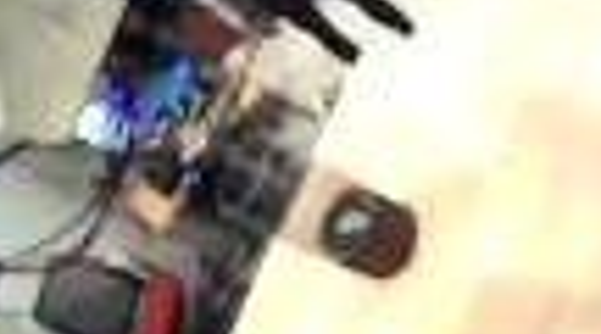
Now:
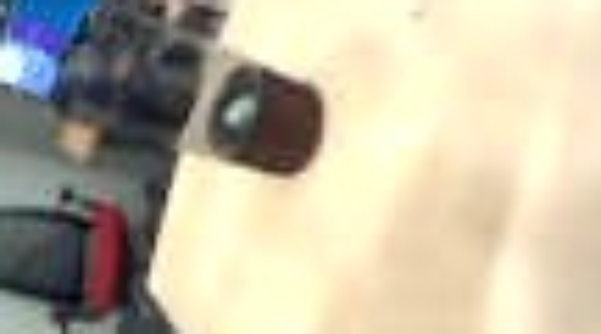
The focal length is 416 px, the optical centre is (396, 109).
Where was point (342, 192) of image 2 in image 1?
[425, 297]
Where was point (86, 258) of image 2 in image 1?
[135, 314]
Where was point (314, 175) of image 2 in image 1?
[403, 281]
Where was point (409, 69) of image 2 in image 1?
[492, 206]
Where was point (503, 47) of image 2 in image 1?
[570, 198]
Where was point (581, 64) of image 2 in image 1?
out of view
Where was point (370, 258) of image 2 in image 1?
out of view
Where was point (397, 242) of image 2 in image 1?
out of view
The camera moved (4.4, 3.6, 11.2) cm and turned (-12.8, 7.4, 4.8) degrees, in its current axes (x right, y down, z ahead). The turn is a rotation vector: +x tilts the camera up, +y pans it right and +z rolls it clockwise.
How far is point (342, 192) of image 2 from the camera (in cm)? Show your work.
Match in image 1: (425, 297)
Lens distortion: too large to triangulate
Estimated depth ~ 41.4 cm
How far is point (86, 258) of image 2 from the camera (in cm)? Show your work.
Match in image 1: (135, 314)
Lens distortion: too large to triangulate
Estimated depth ~ 171.2 cm
